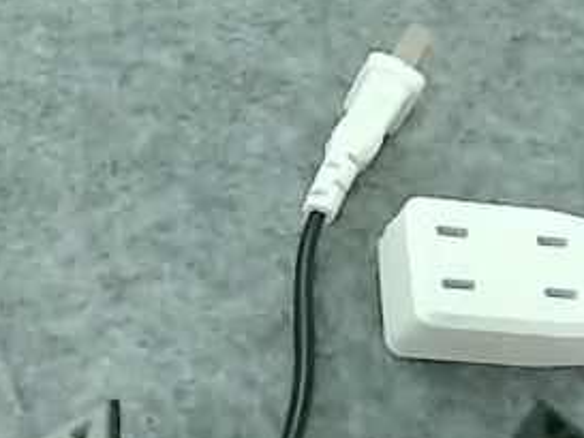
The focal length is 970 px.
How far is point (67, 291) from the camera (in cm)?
18.7
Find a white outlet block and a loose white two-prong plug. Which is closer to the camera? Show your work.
White outlet block: pixel (508, 278), depth: about 18.6 cm
Loose white two-prong plug: pixel (379, 97), depth: about 20.9 cm
Comparison: 18.6 < 20.9
Closer: white outlet block
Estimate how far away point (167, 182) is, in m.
0.20
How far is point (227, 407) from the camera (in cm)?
18.3
